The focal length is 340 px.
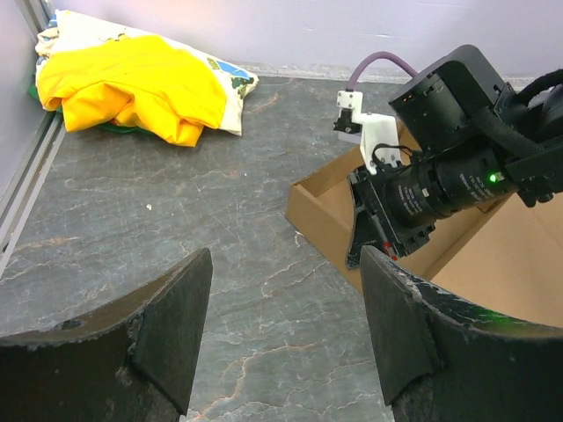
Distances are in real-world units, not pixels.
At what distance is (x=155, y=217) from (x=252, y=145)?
0.19m

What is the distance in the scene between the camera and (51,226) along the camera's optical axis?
0.43 m

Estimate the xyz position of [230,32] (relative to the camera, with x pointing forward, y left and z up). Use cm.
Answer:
(62.2, 10.2, 32.4)

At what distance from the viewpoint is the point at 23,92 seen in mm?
553

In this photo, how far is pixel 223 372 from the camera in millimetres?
351

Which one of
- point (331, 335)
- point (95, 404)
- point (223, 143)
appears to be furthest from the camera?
point (223, 143)

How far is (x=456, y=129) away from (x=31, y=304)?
1.486 ft

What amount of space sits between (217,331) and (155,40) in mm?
483

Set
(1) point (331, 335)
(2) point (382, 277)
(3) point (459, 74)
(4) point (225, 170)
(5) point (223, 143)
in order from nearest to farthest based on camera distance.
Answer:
1. (2) point (382, 277)
2. (3) point (459, 74)
3. (1) point (331, 335)
4. (4) point (225, 170)
5. (5) point (223, 143)

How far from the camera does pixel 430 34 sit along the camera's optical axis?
65.1cm

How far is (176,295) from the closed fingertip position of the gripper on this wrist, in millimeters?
57

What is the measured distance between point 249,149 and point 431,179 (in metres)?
0.33

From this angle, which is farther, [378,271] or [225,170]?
[225,170]

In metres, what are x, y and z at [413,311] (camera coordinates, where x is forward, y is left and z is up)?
(0.085, -0.031, -0.025)

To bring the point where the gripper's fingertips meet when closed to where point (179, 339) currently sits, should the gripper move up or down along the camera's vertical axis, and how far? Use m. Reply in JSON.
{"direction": "down", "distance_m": 0.021}

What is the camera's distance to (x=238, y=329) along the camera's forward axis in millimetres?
379

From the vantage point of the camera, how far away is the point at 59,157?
1.643 ft

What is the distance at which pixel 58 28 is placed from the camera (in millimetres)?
556

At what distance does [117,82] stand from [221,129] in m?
0.15

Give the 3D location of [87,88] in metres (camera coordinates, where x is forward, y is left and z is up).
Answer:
(0.456, 0.267, 0.164)

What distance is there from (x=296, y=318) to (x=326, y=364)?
0.06 metres

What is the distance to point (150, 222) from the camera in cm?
44.9

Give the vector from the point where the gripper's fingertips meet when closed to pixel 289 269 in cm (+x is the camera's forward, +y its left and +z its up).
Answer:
(28.1, -0.6, -5.5)

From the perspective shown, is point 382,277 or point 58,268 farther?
point 58,268

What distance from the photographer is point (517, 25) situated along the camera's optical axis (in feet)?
2.17

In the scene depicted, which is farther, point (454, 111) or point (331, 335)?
point (331, 335)

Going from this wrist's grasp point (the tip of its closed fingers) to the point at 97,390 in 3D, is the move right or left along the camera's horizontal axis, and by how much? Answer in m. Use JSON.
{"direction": "left", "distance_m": 0.032}
